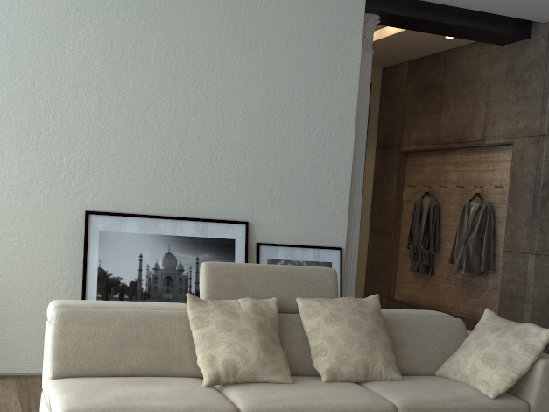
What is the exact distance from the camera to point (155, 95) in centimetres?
543

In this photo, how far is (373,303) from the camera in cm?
428

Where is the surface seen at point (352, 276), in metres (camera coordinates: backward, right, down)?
(-6.49, 0.65, 0.59)

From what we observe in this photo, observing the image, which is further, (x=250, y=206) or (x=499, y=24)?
(x=499, y=24)

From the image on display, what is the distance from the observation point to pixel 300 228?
5.87 meters

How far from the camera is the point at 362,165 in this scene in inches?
256

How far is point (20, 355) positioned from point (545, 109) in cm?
465

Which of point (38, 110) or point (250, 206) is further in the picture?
point (250, 206)

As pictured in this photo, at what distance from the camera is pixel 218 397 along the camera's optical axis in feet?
11.4

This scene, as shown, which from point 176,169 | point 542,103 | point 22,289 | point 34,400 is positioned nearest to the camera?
point 34,400

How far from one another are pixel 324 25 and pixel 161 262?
2150mm

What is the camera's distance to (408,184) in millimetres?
8830

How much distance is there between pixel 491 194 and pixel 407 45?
5.84 feet

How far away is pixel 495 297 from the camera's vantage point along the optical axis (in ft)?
23.8

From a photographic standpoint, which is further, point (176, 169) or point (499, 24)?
point (499, 24)

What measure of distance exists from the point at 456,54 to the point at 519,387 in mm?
4640

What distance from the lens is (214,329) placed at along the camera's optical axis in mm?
3797

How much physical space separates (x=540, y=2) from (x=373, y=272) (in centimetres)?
395

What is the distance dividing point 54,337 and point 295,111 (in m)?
2.82

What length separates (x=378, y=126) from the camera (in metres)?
9.36

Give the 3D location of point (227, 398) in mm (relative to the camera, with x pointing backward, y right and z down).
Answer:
(-3582, -220, 895)

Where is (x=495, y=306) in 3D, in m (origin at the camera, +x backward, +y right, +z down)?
(-7.25, 2.04, 0.93)

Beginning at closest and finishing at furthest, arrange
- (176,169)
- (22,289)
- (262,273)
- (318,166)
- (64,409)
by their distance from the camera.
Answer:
1. (64,409)
2. (262,273)
3. (22,289)
4. (176,169)
5. (318,166)
